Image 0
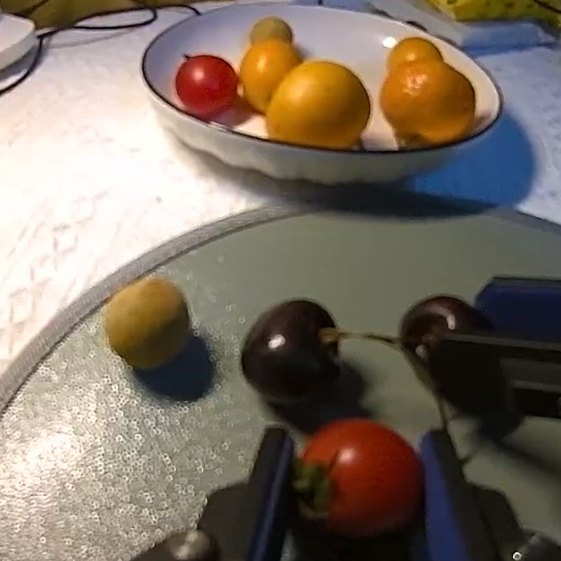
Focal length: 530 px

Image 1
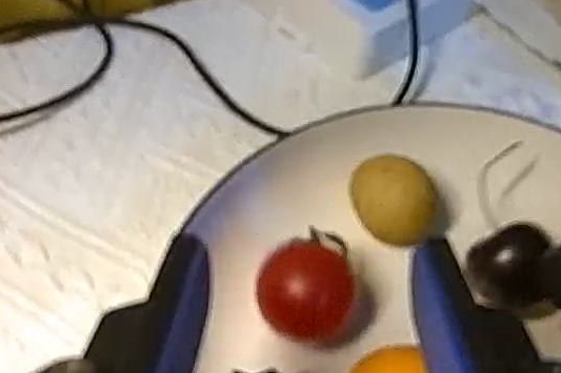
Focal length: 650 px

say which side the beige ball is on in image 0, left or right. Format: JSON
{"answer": "left"}
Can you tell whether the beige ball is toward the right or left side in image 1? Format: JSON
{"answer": "right"}
